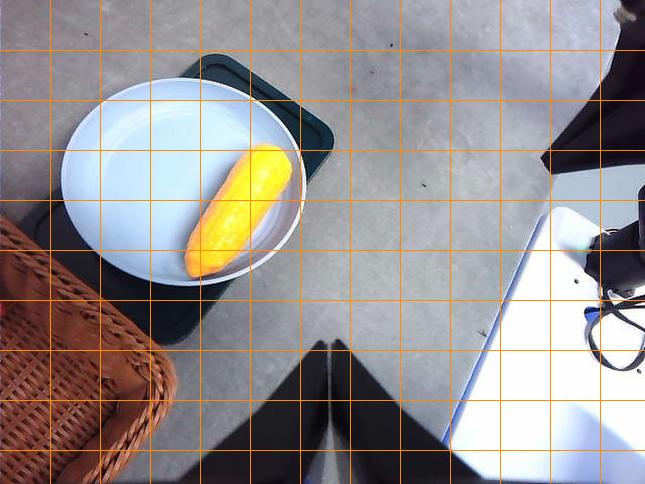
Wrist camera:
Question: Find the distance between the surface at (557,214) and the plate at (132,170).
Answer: 45.2 centimetres

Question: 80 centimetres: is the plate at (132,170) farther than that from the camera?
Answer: nope

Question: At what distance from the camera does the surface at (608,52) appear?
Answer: 65.4 centimetres

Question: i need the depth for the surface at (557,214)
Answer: 52.3 centimetres

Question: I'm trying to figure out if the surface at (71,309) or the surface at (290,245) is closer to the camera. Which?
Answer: the surface at (71,309)

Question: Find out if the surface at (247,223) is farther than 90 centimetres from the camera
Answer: nope

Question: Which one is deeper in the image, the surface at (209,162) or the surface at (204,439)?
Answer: the surface at (209,162)

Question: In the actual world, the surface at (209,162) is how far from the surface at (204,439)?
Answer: 24.4 centimetres

